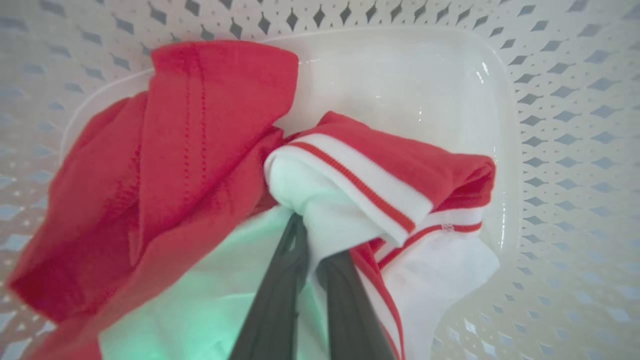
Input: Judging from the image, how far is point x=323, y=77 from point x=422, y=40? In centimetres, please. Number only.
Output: 5.0
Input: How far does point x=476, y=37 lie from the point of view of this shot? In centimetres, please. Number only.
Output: 10.8
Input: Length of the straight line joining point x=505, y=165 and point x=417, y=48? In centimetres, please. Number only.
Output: 7.5
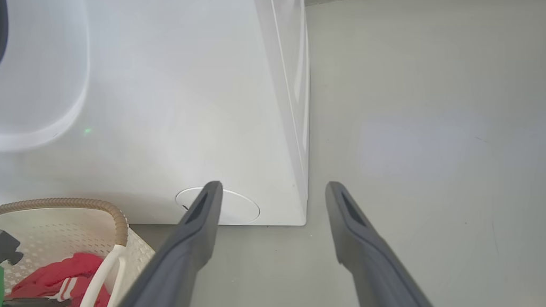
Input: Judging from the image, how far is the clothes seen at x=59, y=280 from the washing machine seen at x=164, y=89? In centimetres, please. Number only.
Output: 37.0
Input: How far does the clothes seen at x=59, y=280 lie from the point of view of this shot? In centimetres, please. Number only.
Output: 35.3
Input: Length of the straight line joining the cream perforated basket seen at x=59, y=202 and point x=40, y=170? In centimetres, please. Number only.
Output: 4.7
